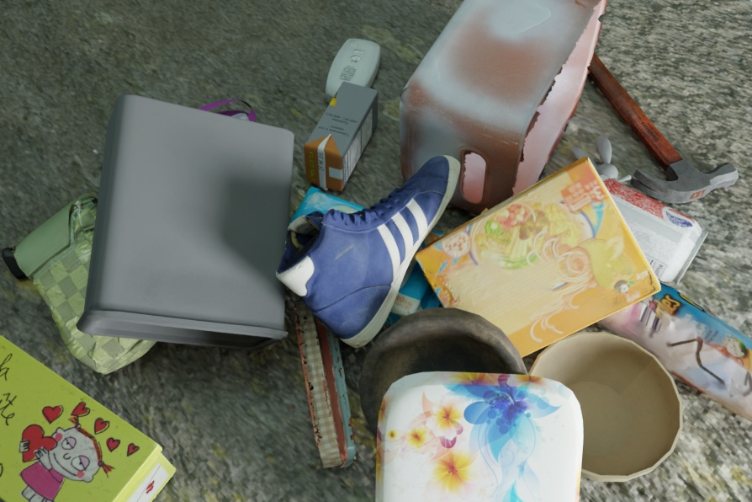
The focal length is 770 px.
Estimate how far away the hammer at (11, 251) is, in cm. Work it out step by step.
Edges: (9, 267), (246, 103)
Actual size across the line of sight ≈ 33.5 cm
Apparent size = sqrt((246 - 9)^2 + (267 - 103)^2) = 288 px
Distance from the camera = focal length * actual size / apparent size = 770 * 33.5 / 288 = 89.6 cm
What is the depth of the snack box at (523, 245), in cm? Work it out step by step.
Edges: (445, 307), (619, 211)
Actual size across the line of sight ≈ 20.2 cm
Apparent size = sqrt((619 - 445)^2 + (307 - 211)^2) = 199 px
Distance from the camera = focal length * actual size / apparent size = 770 * 20.2 / 199 = 78.2 cm
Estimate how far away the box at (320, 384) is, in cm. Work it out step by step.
Edges: (303, 303), (333, 468)
Actual size across the line of sight ≈ 17.4 cm
Apparent size = sqrt((333 - 303)^2 + (468 - 303)^2) = 168 px
Distance from the camera = focal length * actual size / apparent size = 770 * 17.4 / 168 = 79.7 cm
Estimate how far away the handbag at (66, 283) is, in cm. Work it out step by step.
Edges: (46, 220), (142, 356)
Actual size across the line of sight ≈ 18.1 cm
Apparent size = sqrt((142 - 46)^2 + (356 - 220)^2) = 166 px
Distance from the camera = focal length * actual size / apparent size = 770 * 18.1 / 166 = 84.0 cm
